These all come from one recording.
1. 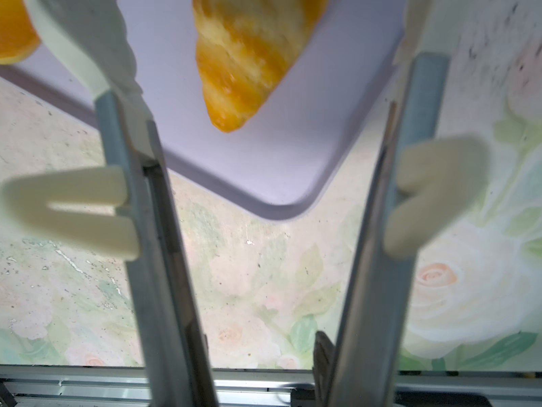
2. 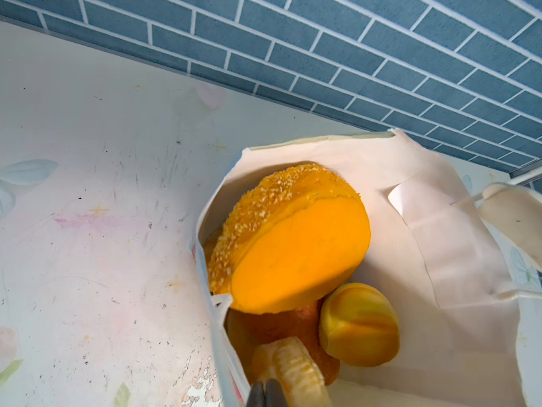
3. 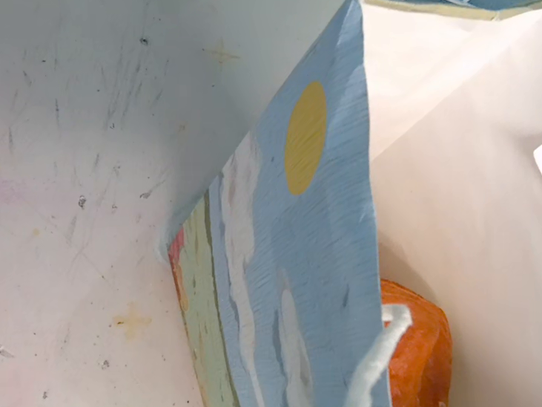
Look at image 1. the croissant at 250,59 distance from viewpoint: 4.6 inches
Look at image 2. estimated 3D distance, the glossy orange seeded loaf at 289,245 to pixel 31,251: 13.4 inches
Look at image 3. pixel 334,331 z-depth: 5.3 inches
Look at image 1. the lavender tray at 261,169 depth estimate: 6.9 inches
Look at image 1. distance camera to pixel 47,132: 7.0 inches
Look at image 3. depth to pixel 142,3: 17.2 inches
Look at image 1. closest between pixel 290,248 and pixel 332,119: pixel 332,119
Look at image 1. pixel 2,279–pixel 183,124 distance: 10.9 inches
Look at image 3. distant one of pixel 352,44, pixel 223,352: pixel 223,352
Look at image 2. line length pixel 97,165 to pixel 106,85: 5.1 inches
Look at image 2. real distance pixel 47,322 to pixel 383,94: 24.7 inches
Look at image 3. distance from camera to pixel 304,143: 6.0 inches
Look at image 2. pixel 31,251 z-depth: 12.3 inches
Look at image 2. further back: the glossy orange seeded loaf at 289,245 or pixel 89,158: pixel 89,158
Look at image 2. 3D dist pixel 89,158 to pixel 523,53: 27.2 inches
